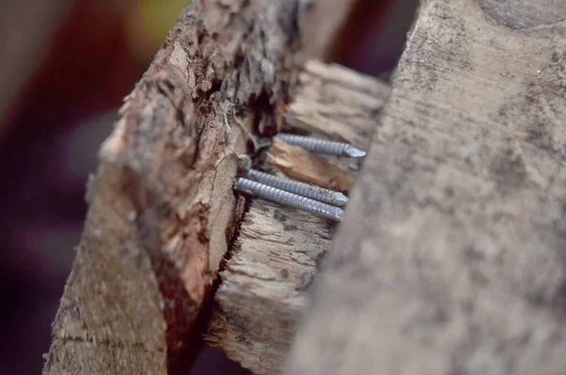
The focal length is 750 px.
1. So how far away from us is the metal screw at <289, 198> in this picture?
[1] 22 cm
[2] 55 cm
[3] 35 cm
1
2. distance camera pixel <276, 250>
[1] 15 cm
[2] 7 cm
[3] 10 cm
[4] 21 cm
4
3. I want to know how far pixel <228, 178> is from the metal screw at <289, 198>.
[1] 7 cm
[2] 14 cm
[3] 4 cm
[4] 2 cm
4
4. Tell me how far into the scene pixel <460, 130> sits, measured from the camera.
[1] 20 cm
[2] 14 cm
1
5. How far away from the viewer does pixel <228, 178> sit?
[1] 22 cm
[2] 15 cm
1
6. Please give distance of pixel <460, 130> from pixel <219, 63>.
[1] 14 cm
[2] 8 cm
2
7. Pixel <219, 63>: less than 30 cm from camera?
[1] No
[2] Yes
2
